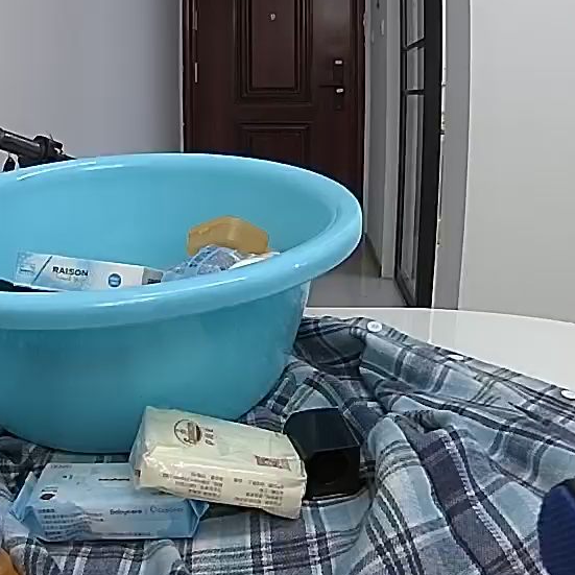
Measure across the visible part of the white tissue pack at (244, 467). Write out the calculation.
Physical span ≈ 7.7 cm
Endpoints: (134, 444), (306, 480)
Span in the image = √((306 - 134)² + (480 - 444)²) = 176 px
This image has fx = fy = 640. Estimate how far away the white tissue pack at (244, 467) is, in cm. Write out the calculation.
Distance from the camera = focal length × physical span / span in the image = 640 × 7.7 / 176 = 28.0 cm
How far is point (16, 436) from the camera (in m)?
0.34
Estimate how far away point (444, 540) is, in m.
0.25
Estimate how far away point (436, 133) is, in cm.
251.0
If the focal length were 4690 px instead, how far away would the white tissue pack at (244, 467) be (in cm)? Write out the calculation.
Distance from the camera = focal length × physical span / span in the image = 4690 × 7.7 / 176 = 205.2 cm
